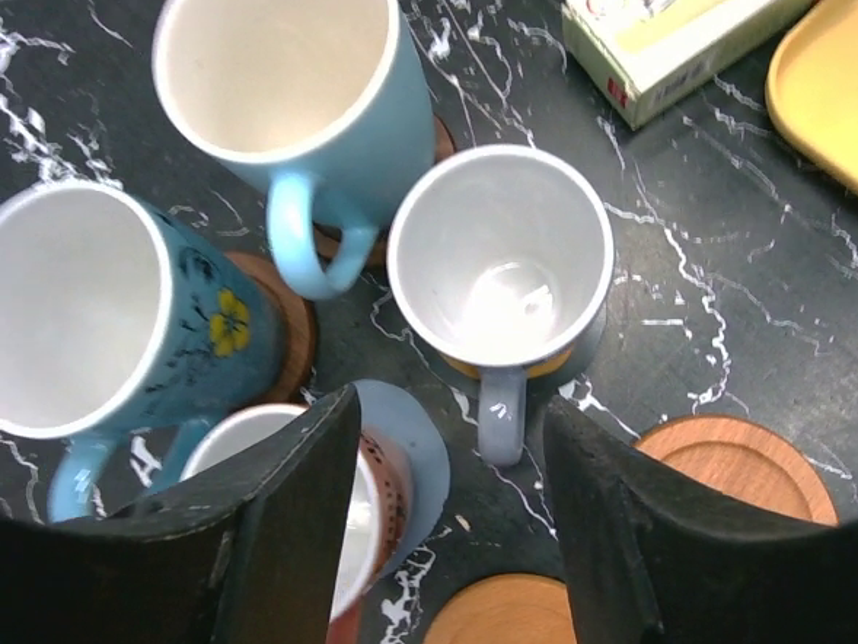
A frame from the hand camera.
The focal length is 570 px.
Query: For the glossy light blue mug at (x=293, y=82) to stay on its side of the gripper but get farther away, must it move right or left in the camera's view?
Result: Left
Query: Which side border of the image, right or left, has more space between it and the glossy light blue mug?
Result: Right
